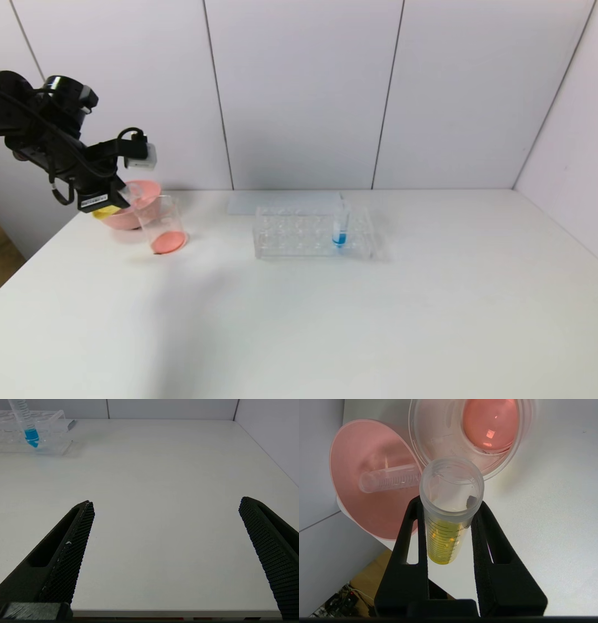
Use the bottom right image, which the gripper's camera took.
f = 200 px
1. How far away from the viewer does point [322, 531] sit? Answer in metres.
0.405m
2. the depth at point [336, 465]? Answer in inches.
10.1in
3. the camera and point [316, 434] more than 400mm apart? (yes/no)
No
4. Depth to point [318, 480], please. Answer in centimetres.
32.7cm
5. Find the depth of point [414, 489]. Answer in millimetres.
294mm
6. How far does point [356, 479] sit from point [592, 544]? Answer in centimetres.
31.2cm
